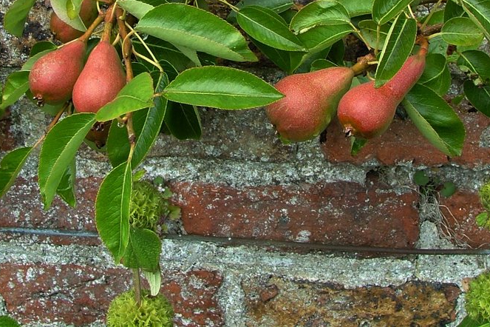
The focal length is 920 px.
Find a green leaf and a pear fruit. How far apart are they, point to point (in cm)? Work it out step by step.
Green leaf: pixel (220, 88), depth ≈ 64.6 cm
Pear fruit: pixel (378, 101), depth ≈ 68.5 cm
Difference in the image plane ≈ 11.6 cm
Depth difference = 68.5 − 64.6 = 3.9 cm
Straight-line distance = √(difference in the image plane² + depth difference²) = √(11.6² + 3.9²) = 12.2 cm
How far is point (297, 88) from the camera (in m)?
0.709
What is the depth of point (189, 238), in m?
0.864
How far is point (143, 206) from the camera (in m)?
0.705
